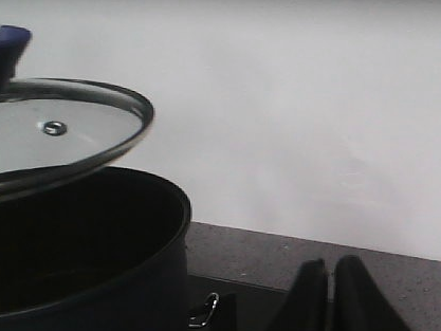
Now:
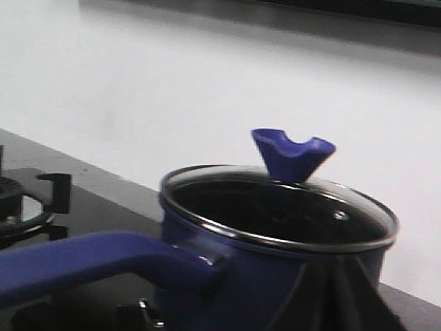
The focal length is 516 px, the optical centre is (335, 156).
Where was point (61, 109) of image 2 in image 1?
out of view
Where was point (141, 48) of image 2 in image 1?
out of view
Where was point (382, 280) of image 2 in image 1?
[243, 226]
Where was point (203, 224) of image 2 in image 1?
out of view
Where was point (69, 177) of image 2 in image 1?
out of view
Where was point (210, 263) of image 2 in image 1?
out of view
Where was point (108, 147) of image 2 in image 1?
out of view
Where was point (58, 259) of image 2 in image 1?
out of view
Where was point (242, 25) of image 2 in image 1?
out of view
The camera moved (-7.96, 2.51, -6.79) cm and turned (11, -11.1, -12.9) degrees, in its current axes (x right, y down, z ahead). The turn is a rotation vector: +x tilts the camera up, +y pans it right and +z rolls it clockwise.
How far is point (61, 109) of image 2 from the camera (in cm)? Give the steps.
Match in image 1: out of view, so can't triangulate
Depth ≈ 91.6 cm
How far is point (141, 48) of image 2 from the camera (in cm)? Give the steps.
Match in image 1: out of view, so can't triangulate
Depth ≈ 81.6 cm
